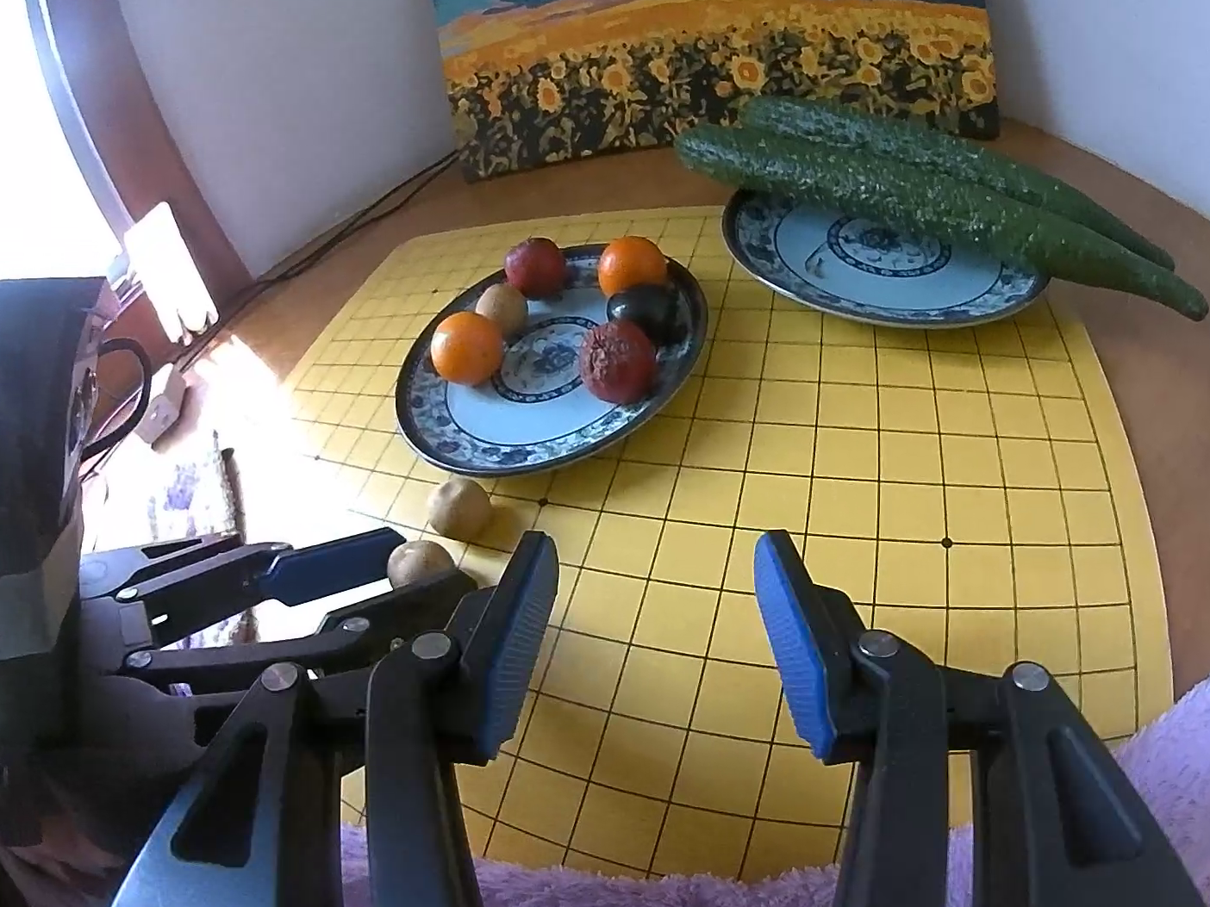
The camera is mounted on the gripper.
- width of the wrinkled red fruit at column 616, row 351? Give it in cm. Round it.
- It's about 3 centimetres across.
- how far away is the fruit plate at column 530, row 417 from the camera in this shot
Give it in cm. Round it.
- Approximately 22 centimetres.
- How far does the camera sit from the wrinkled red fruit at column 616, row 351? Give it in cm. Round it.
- 19 centimetres.
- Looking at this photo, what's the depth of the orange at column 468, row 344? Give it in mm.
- 219 millimetres, roughly.
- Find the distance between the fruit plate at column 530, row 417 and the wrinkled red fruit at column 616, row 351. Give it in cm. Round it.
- Close to 5 centimetres.
